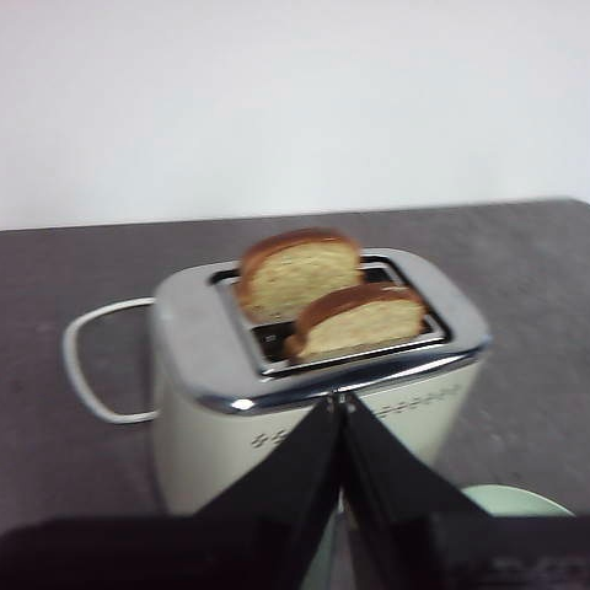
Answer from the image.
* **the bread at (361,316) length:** 96 millimeters.
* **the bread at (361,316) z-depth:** 380 millimeters.
